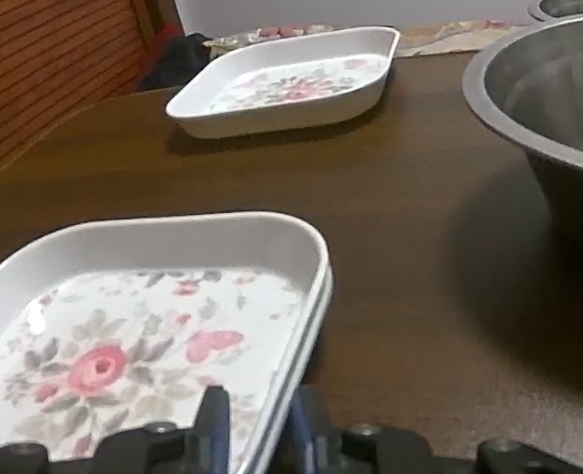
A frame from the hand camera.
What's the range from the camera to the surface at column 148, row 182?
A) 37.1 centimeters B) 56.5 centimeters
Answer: A
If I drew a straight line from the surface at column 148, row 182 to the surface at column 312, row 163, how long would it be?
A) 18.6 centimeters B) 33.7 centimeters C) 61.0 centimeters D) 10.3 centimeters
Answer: D
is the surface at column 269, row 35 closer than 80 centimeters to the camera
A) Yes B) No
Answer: B
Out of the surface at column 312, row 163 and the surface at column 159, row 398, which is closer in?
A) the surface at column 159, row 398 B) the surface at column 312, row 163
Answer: A
